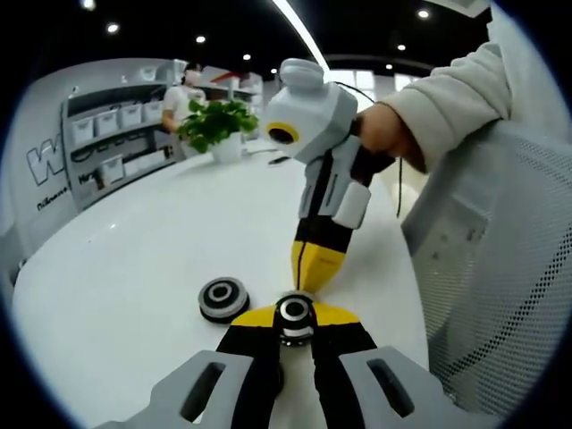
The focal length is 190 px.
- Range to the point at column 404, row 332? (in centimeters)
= 10.8
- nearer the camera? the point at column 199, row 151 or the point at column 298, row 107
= point at column 298, row 107
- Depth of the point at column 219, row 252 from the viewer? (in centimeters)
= 21.6
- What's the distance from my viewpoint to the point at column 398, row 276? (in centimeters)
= 16.1
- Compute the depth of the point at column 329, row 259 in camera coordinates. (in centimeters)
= 13.7
